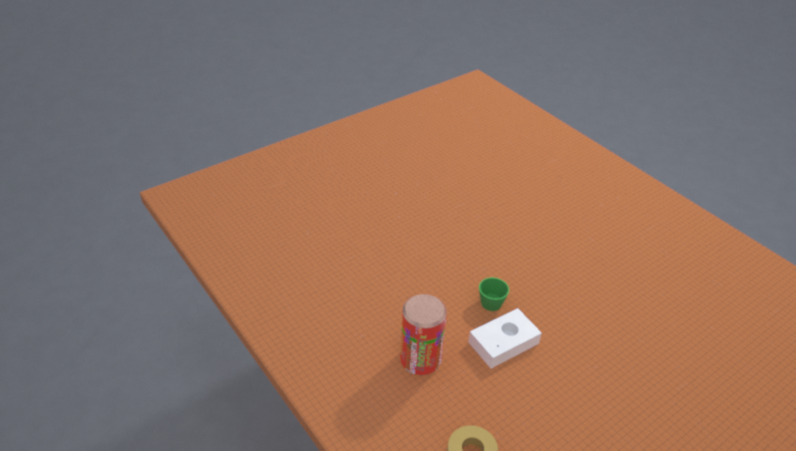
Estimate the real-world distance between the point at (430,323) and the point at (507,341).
168 millimeters.
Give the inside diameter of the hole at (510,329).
28 millimeters.
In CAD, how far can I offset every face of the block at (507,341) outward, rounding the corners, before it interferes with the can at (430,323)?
55 millimeters.
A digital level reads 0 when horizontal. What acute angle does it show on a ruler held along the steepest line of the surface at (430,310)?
0 deg.
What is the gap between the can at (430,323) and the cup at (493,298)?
118 millimeters.
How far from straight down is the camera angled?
49 deg.
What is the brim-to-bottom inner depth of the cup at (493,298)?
32 millimeters.
